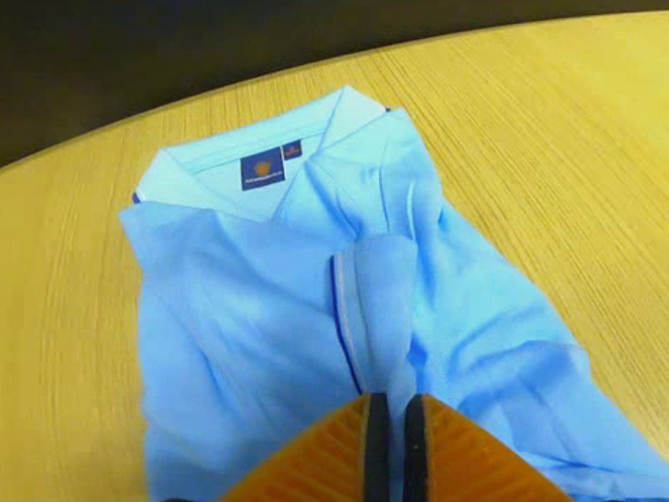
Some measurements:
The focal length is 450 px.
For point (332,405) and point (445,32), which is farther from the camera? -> point (445,32)
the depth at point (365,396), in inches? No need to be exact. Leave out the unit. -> 6
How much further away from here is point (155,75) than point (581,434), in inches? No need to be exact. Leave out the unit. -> 6
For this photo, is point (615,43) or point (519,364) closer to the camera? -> point (519,364)
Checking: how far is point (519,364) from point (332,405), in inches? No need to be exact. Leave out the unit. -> 3
